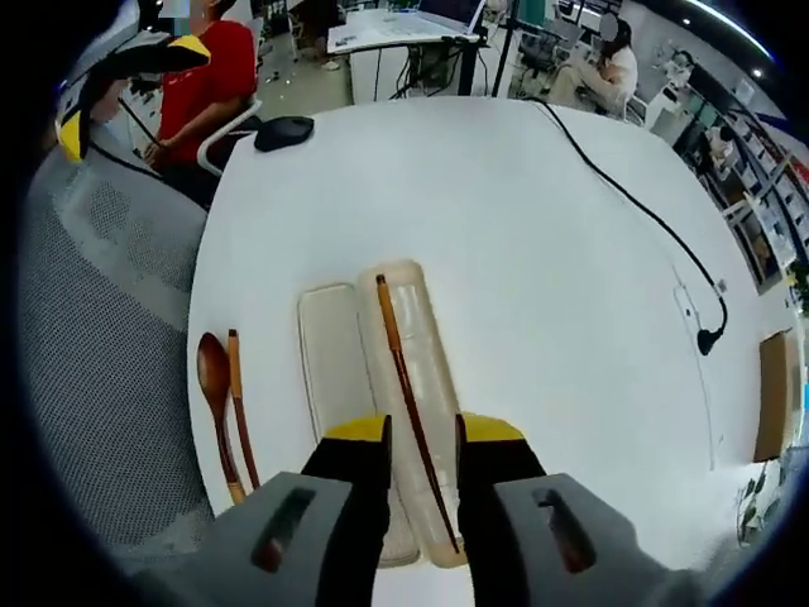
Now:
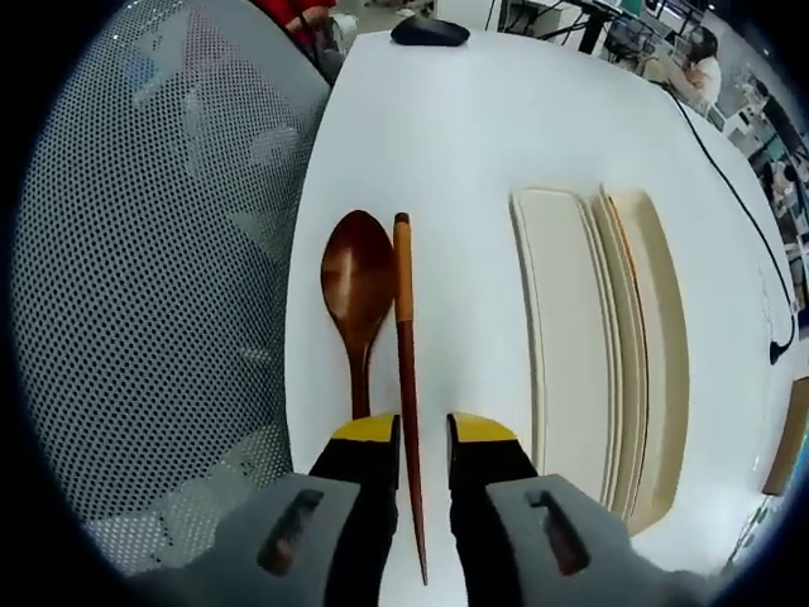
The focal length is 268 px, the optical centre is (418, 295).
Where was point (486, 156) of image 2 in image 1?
[287, 268]
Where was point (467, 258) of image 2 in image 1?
[267, 354]
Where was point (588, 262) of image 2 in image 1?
[355, 341]
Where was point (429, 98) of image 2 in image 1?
[262, 217]
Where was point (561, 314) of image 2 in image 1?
[329, 385]
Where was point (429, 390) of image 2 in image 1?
[254, 437]
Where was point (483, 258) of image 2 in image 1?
[276, 352]
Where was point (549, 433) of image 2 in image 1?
hidden
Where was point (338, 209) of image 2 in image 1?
[205, 326]
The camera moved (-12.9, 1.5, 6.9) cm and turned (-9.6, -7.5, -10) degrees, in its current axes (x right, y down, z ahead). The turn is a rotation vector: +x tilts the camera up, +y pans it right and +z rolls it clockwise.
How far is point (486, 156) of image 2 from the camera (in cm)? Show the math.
Match in image 1: (287, 268)
Lens distortion: too large to triangulate
Depth by eye ≈ 16.4 cm
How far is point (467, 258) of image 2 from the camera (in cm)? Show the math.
Match in image 1: (267, 354)
Lens distortion: too large to triangulate
Depth by eye ≈ 14.4 cm
